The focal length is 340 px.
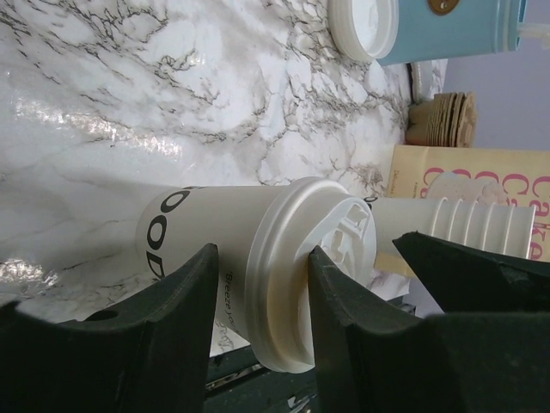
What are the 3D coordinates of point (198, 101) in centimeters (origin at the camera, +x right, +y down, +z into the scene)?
(-5.3, -7.4, 22.6)

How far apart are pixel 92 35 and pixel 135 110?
1.60 inches

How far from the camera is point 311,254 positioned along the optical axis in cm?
13.2

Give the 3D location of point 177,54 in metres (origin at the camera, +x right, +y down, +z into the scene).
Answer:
(-0.062, -0.097, 0.208)

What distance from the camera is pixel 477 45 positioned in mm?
380

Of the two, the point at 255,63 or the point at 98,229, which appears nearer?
the point at 98,229

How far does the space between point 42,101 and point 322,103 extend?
0.263 metres

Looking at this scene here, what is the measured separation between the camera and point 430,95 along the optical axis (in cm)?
63.8

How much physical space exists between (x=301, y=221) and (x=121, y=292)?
12.9 centimetres

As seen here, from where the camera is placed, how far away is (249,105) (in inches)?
10.50

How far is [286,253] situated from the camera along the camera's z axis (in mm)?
131

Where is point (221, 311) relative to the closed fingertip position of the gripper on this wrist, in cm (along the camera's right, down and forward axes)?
(-1.9, 2.6, 0.2)

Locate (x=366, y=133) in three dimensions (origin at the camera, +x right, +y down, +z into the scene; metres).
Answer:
(0.122, -0.105, 0.459)

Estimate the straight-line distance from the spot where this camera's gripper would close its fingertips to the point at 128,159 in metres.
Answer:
0.102

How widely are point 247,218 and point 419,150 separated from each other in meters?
0.465

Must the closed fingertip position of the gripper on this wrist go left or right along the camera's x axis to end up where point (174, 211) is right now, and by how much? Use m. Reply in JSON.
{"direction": "left", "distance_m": 0.050}

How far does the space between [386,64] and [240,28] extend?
0.949 feet

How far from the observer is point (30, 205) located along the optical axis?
6.17 inches

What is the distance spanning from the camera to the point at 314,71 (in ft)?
1.098

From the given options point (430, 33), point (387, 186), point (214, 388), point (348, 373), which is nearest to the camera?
point (348, 373)

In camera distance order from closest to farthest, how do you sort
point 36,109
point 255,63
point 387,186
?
point 36,109, point 255,63, point 387,186

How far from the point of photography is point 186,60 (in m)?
0.214

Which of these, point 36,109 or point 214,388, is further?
point 214,388

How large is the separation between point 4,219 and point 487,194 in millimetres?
528

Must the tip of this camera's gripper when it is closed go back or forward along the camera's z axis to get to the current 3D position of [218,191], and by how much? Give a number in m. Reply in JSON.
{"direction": "forward", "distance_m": 0.036}

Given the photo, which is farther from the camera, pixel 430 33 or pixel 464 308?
pixel 430 33

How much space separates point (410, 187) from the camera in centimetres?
53.0
